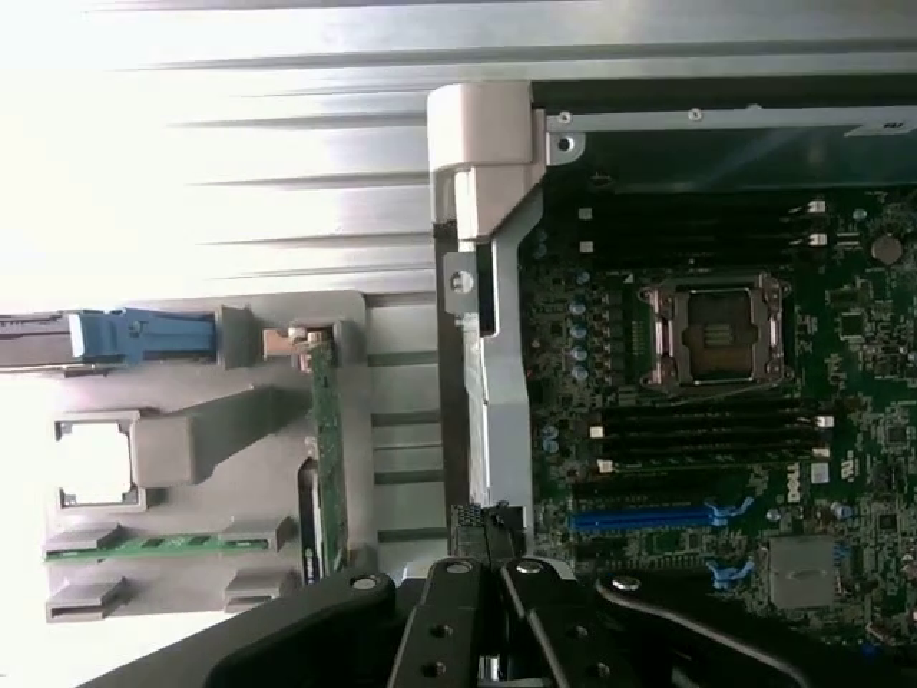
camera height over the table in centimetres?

~37.7 cm

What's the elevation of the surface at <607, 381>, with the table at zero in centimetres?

~1.9 cm

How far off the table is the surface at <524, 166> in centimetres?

~16.6 cm

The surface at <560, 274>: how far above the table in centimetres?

~1.9 cm

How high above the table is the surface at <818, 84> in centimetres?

~16.7 cm

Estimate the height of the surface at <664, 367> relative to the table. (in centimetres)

~2.0 cm

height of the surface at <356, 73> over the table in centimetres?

~0.0 cm

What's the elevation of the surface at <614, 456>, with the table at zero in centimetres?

~2.5 cm

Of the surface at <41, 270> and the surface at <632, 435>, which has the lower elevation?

the surface at <41, 270>

